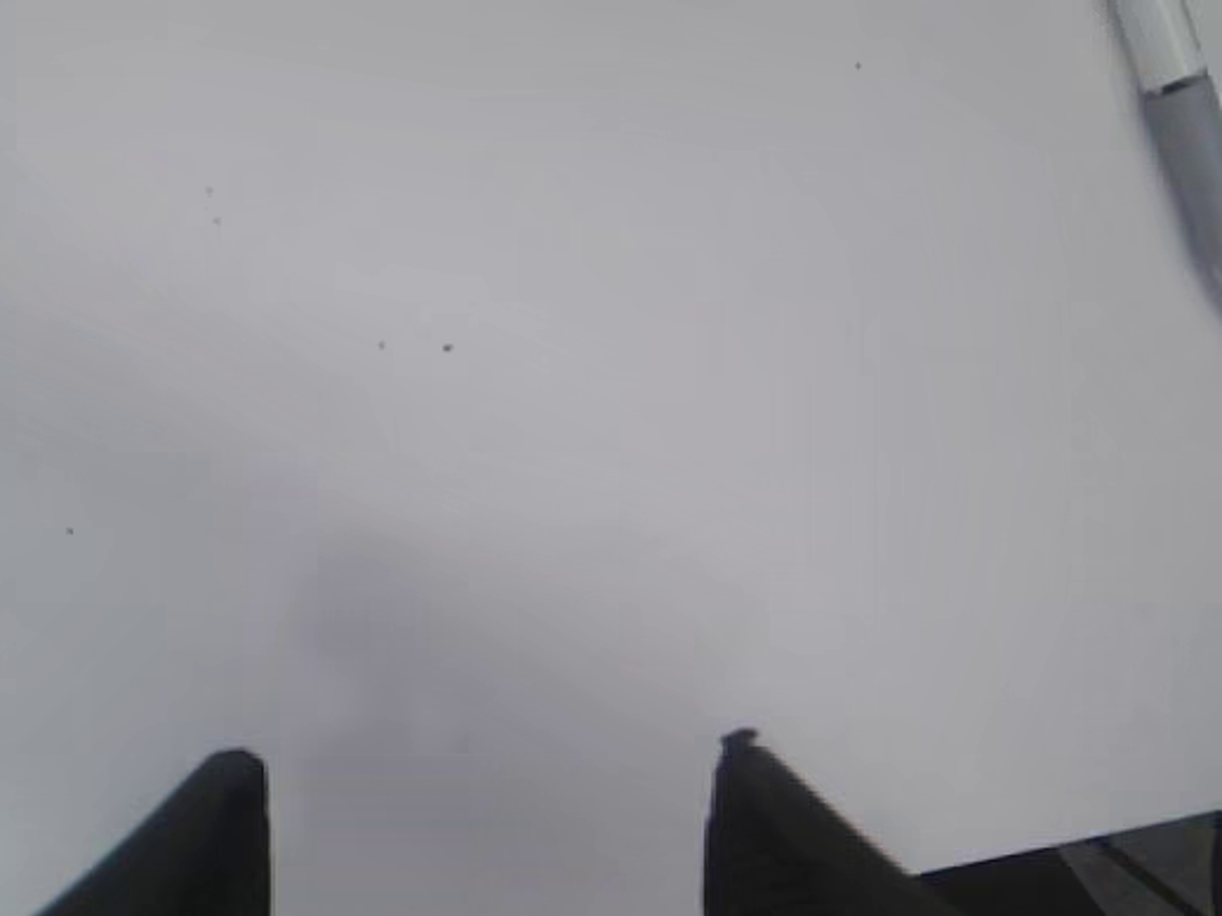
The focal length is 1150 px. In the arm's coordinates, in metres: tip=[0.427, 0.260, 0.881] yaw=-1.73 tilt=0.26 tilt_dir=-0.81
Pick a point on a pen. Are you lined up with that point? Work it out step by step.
Pen: pixel (1178, 116)
Going straight down, the gripper lands at: (395, 609)
Gap right in the picture ≈ 0.150 m
Gap up in the picture ≈ 0.093 m
Picture right, in the arm's axes = (cos(yaw), sin(yaw)) = (cos(-1.73), sin(-1.73)) = (-0.159, -0.987)
Picture up, in the arm's axes = (-sin(yaw), cos(yaw)) = (0.987, -0.159)
Move = gap right · picture right + gap up · picture up = 0.150 · (-0.159, -0.987) + 0.093 · (0.987, -0.159) = (0.068, -0.163) m
New position = tip + move = (0.427, 0.260) + (0.068, -0.163) = (0.495, 0.097) m
Distance to move = √(0.068² + (-0.163)²) = 0.177 m
Lined up (within 0.02 m)? 0.177 ≥ 0.02, so no
